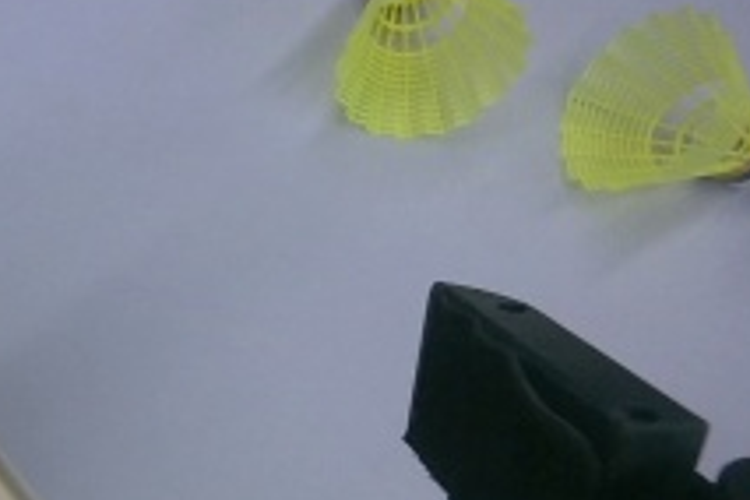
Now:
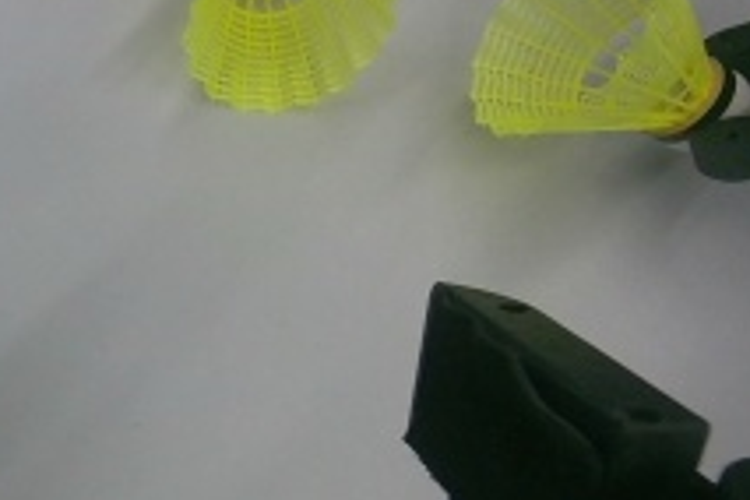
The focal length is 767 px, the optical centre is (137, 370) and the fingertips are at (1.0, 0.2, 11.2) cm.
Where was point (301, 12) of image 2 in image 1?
[434, 53]
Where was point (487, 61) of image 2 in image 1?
[571, 122]
